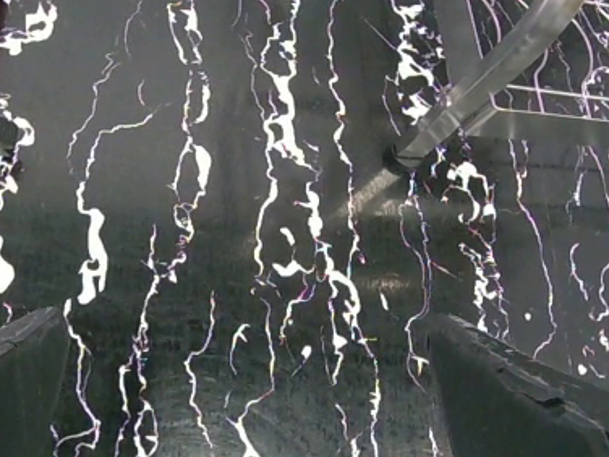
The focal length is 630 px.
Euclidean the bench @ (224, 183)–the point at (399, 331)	0.134 m
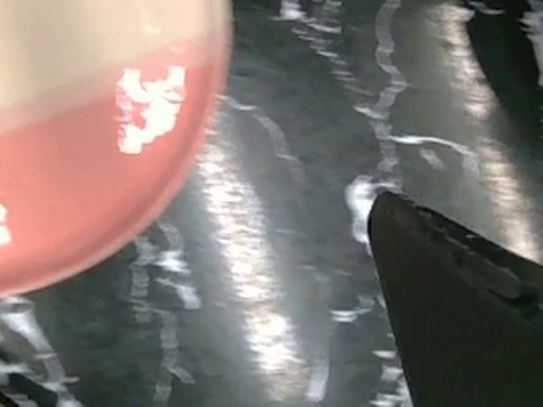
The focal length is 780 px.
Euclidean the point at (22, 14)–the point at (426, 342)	0.224 m
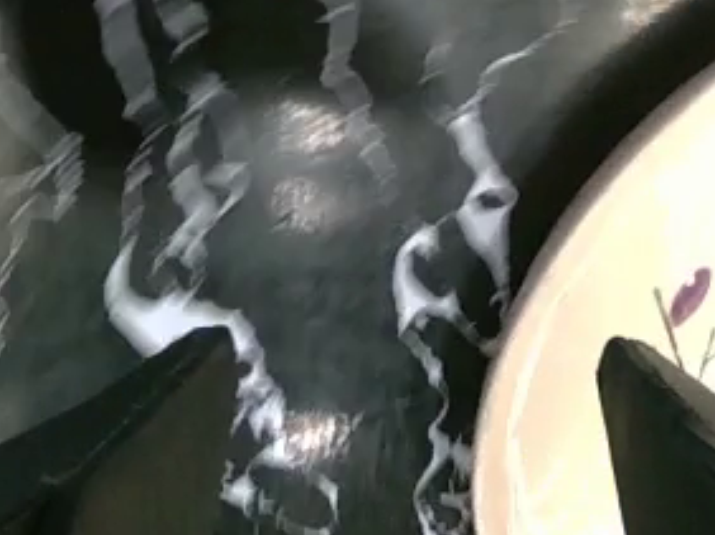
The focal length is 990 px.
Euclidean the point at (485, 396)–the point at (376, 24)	0.081 m
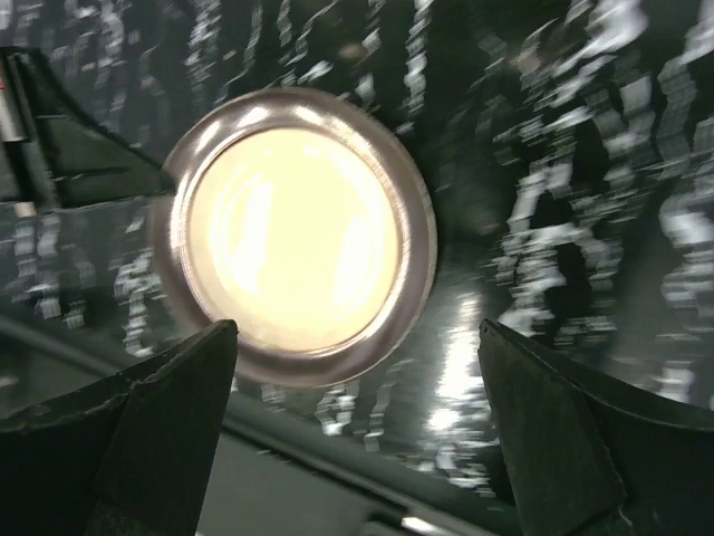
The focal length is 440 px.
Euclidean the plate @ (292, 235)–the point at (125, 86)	0.225 m
